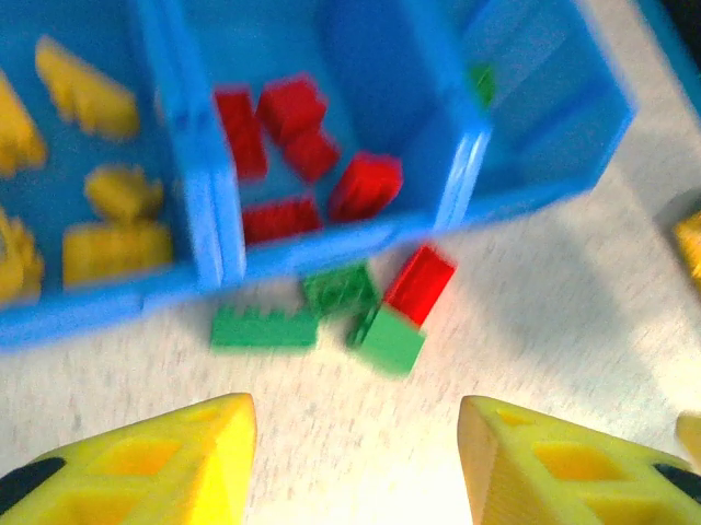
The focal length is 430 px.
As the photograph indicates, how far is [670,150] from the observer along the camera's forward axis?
1.628ft

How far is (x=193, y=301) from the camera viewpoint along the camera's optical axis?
277 millimetres

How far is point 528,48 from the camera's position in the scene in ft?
1.185

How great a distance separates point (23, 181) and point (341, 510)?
0.287m

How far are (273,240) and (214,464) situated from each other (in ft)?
0.727

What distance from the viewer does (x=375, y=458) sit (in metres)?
0.286

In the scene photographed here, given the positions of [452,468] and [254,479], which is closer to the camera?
[254,479]

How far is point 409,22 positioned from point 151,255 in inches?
8.36

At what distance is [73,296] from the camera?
0.206 meters

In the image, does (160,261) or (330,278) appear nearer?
(160,261)

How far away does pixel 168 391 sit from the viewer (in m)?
0.258

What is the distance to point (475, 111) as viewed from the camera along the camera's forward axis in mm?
251

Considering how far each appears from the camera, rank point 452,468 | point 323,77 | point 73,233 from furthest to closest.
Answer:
1. point 323,77
2. point 452,468
3. point 73,233

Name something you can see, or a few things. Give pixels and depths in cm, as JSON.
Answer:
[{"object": "tray", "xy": [133, 299], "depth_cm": 21.7}]

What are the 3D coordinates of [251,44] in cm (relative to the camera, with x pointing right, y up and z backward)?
(-8.1, 17.7, -34.5)

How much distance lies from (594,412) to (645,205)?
24.1 cm

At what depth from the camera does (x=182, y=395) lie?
0.260 m

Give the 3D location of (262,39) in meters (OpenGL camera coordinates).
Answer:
(-0.073, 0.183, -0.349)
